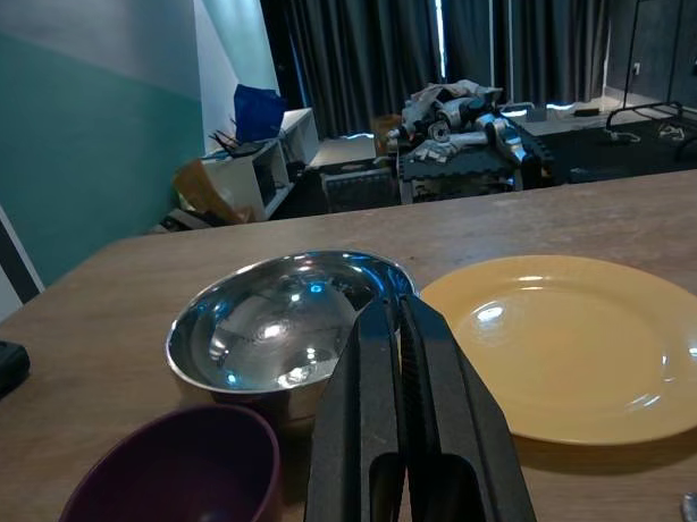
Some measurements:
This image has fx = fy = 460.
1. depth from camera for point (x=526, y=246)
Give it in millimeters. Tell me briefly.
From where the picture was taken, point (x=526, y=246) is about 466 millimeters away.
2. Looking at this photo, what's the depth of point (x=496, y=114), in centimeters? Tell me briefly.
Along the camera's viewing axis, point (x=496, y=114) is 183.5 centimeters out.
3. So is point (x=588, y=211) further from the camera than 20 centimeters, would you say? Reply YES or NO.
YES
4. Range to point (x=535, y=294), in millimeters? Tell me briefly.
Point (x=535, y=294) lies at roughly 368 millimeters from the camera.
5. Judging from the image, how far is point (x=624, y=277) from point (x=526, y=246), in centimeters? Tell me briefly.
Point (x=624, y=277) and point (x=526, y=246) sit about 11.7 centimeters from each other.
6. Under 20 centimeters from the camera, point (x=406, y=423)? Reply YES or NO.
YES
